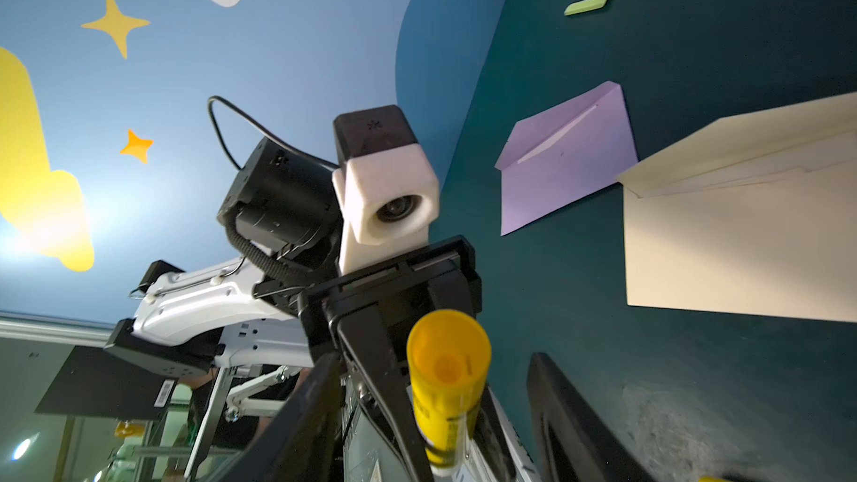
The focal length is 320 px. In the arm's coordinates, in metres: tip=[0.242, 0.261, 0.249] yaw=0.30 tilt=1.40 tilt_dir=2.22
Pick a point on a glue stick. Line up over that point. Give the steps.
Glue stick: at (447, 347)
Where the gripper would land: (442, 377)
Error right in the picture ≈ 0.001 m
Error up in the picture ≈ 0.008 m
Picture right, in the arm's axes = (cos(yaw), sin(yaw)) = (cos(0.30), sin(0.30)) = (0.955, 0.296)
Picture up, in the arm's axes = (-sin(yaw), cos(yaw)) = (-0.296, 0.955)
Move = error right × picture right + error up × picture up = 0.001 × (0.955, 0.296) + 0.008 × (-0.296, 0.955) = (-0.001, 0.008) m
Target = tip + move = (0.242, 0.261) + (-0.001, 0.008) = (0.241, 0.269) m
Distance to move = √((-0.001)² + 0.008²) = 0.008 m
Lined up already (within 0.02 m)? 0.008 < 0.02, so yes
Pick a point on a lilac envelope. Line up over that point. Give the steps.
Lilac envelope: at (567, 153)
Where the gripper would land: (442, 377)
Error right in the picture ≈ -0.069 m (measured in the arm's xy plane; from this camera angle, the point appears right of the landing spot)
Error up in the picture ≈ 0.286 m
Picture right, in the arm's axes = (cos(yaw), sin(yaw)) = (cos(0.30), sin(0.30)) = (0.955, 0.296)
Picture up, in the arm's axes = (-sin(yaw), cos(yaw)) = (-0.296, 0.955)
Move = error right × picture right + error up × picture up = -0.069 × (0.955, 0.296) + 0.286 × (-0.296, 0.955) = (-0.151, 0.253) m
Target = tip + move = (0.242, 0.261) + (-0.151, 0.253) = (0.091, 0.514) m
Distance to move = √((-0.151)² + 0.253²) = 0.295 m
Lined up already (within 0.02 m)? 0.295 ≥ 0.02, so no
